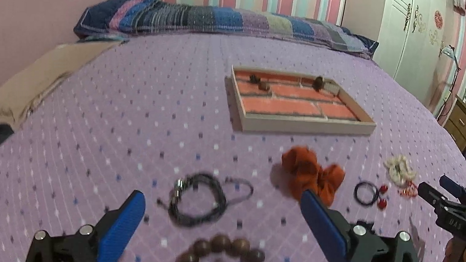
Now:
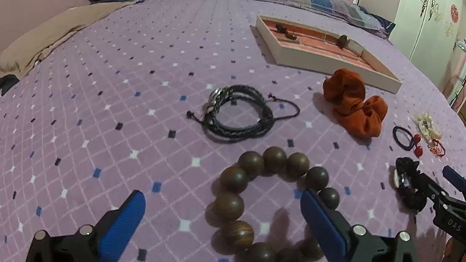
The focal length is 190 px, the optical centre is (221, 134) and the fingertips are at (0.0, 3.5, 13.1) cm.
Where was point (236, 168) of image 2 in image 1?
[190, 253]
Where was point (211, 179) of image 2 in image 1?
[174, 256]
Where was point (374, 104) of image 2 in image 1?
[329, 175]
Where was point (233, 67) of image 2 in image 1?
[200, 143]
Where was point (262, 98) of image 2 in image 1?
[218, 185]
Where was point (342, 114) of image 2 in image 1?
[295, 188]
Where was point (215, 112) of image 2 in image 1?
[177, 202]
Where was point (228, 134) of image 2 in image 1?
[187, 220]
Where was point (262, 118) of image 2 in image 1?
[217, 203]
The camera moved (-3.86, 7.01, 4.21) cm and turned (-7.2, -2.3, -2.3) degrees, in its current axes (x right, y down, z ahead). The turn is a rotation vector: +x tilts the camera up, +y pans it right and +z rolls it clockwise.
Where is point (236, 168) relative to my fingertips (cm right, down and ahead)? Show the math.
In image 1: (190, 253)
Lens distortion: too large to triangulate
Estimated depth ≈ 12.6 cm
Right of the camera = (x − centre x) × depth / focal length = (236 − 221) × 12.6 / 190 = 1.0 cm
Down from the camera = (y − centre y) × depth / focal length = (168 − 134) × 12.6 / 190 = 2.3 cm
Offset = (right, down, depth) − fingertips = (1.0, 2.3, 12.6) − (0.0, 3.5, 13.1) = (1.0, -1.2, -0.5) cm
Would the fingertips close on that exact spot? maybe
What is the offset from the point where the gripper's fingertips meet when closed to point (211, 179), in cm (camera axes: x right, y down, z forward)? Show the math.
In image 1: (174, 256)
Lens distortion: too large to triangulate
Estimated depth ≈ 13.9 cm
Right of the camera = (x − centre x) × depth / focal length = (211 − 221) × 13.9 / 190 = -0.7 cm
Down from the camera = (y − centre y) × depth / focal length = (179 − 134) × 13.9 / 190 = 3.3 cm
Offset = (right, down, depth) − fingertips = (-0.7, 3.3, 13.9) − (0.0, 3.5, 13.1) = (-0.7, -0.2, 0.8) cm
Would the fingertips close on that exact spot? maybe
